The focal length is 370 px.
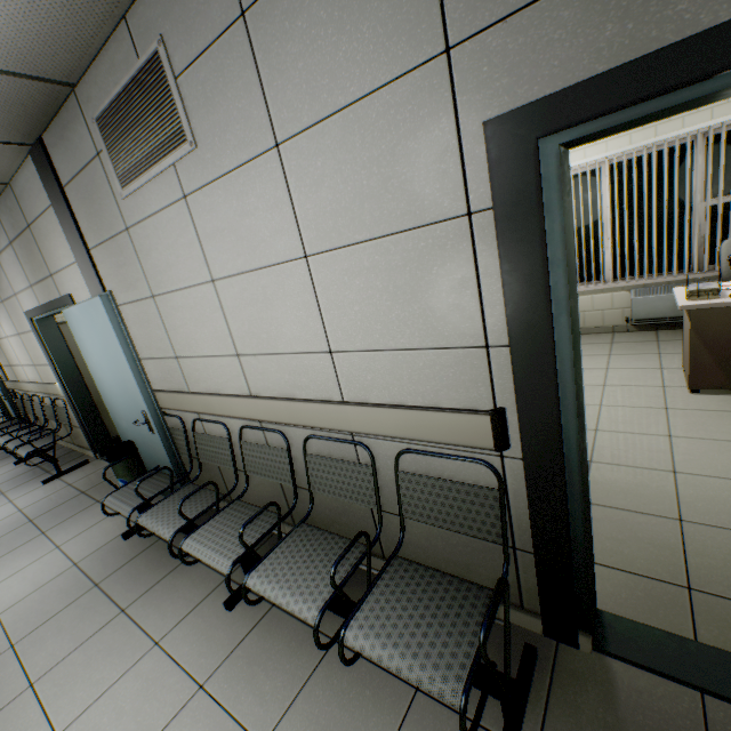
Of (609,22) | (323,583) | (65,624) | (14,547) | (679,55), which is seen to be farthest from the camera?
(14,547)

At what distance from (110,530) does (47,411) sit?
11.7 feet

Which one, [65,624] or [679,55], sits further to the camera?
[65,624]

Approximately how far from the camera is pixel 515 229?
1.20 metres

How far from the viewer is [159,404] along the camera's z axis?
304cm

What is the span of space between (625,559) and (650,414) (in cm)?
179

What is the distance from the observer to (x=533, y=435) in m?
1.42

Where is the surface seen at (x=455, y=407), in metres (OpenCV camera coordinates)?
(0.39, 0.18, 1.60)

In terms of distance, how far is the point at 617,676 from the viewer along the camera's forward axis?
1.53 meters

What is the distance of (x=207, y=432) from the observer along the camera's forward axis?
120 inches

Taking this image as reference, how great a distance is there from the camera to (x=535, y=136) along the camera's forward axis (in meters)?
1.08

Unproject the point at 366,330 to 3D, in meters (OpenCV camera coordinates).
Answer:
(0.00, -0.16, 1.72)

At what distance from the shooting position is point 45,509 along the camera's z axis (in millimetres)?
4148

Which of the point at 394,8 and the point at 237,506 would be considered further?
the point at 237,506

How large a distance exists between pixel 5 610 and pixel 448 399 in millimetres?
3680

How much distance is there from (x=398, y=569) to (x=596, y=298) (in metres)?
5.33

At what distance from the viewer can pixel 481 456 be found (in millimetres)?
1610

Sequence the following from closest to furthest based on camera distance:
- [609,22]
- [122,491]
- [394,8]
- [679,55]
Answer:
[679,55]
[609,22]
[394,8]
[122,491]

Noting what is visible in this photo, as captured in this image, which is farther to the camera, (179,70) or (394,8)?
(179,70)

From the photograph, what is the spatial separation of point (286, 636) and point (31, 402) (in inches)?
269

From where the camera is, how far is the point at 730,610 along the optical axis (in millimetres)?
1671

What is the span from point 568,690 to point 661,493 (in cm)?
149

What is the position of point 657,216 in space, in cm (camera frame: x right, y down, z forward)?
(389, -199, 488)
